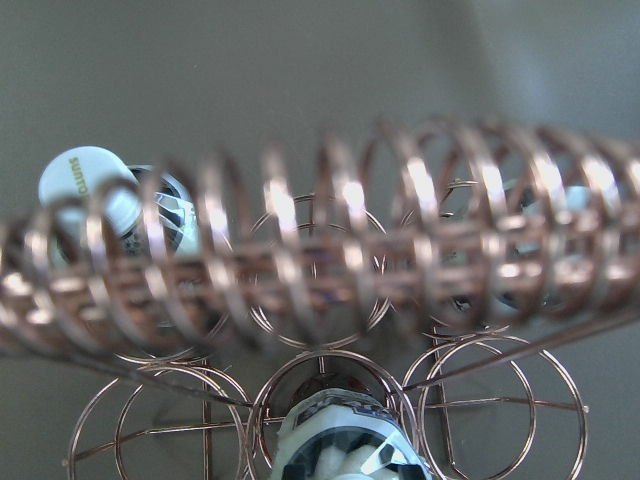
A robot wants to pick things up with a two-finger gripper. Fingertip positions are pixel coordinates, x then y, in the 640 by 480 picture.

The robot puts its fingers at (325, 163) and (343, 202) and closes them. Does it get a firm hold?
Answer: Yes

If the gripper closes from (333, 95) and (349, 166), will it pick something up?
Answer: No

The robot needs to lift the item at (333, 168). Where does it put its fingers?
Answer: [[325, 162], [341, 204]]

